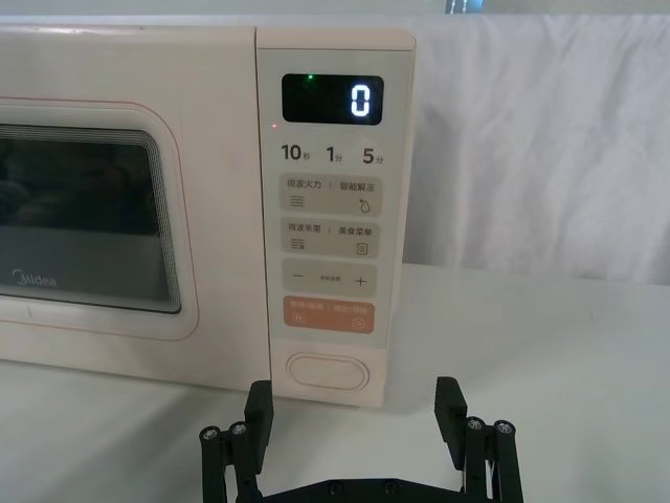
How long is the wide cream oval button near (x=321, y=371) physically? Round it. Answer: ~6 cm.
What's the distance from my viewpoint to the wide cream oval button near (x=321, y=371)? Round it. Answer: ~29 cm.
